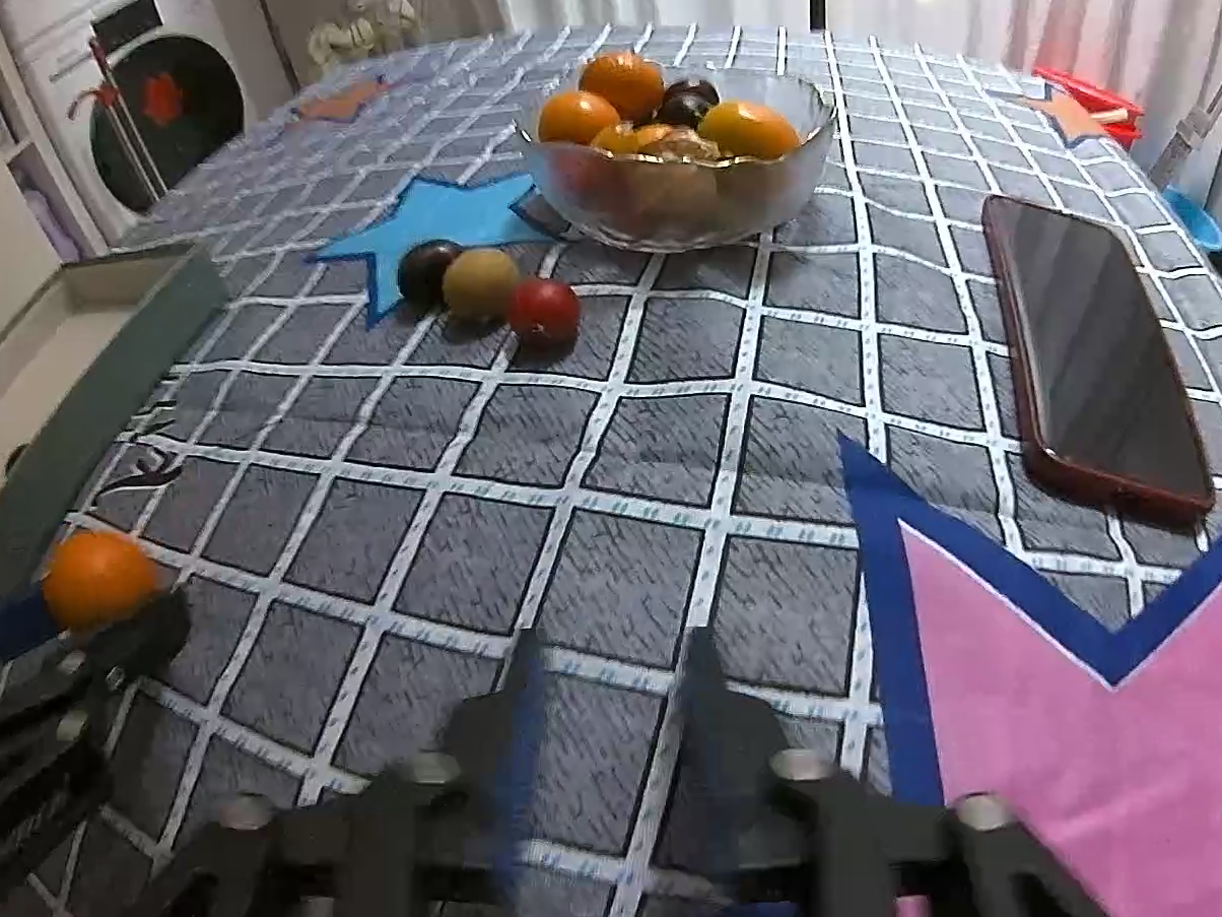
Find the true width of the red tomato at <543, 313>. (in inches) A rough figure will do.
Approximately 1in.

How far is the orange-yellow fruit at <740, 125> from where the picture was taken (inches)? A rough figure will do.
Approximately 7in.

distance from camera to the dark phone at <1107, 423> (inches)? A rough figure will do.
Approximately 6in.

